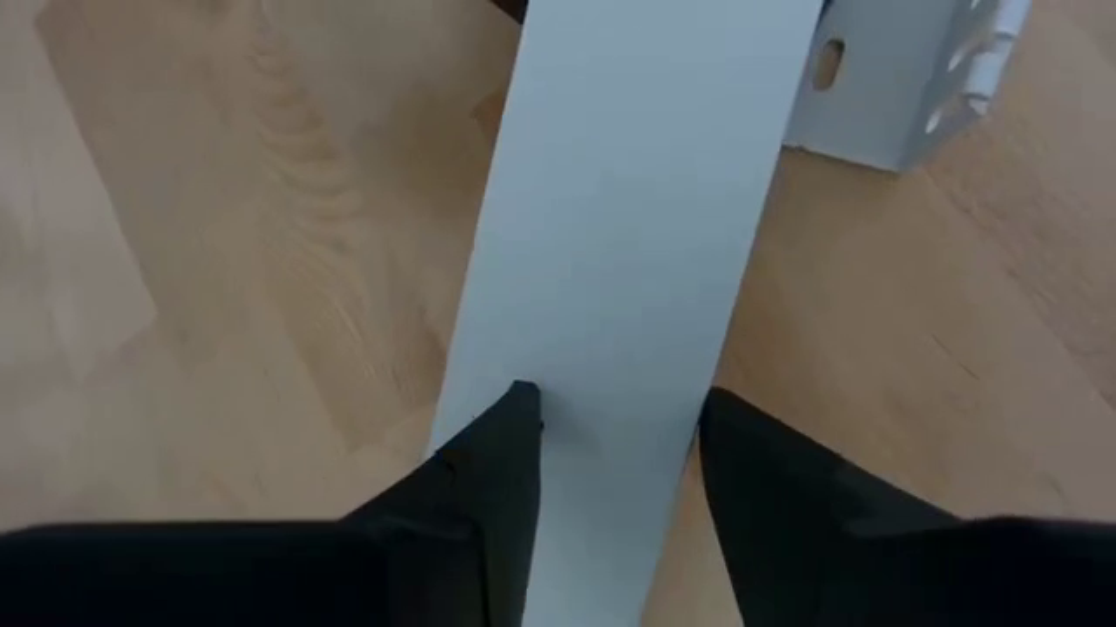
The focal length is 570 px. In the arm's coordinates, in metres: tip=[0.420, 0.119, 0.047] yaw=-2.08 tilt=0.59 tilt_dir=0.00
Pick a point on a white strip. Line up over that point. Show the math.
White strip: pixel (656, 80)
Going straight down, the gripper lands at: (613, 411)
Error right in the image ≈ 0.014 m
Error up in the image ≈ 0.056 m
Image right, in the arm's axes = (cos(yaw), sin(yaw)) = (cos(-2.08), sin(-2.08)) = (-0.487, -0.873)
Image up, in the arm's axes = (-sin(yaw), cos(yaw)) = (0.873, -0.487)
Move = error right × image right + error up × image up = 0.014 × (-0.487, -0.873) + 0.056 × (0.873, -0.487) = (0.042, -0.039) m
New position = tip + move = (0.420, 0.119) + (0.042, -0.039) = (0.462, 0.080) m
Length of the move = √(0.042² + (-0.039)²) = 0.057 m
Lined up to begin with (within 0.02 m)? 0.057 ≥ 0.02, so no
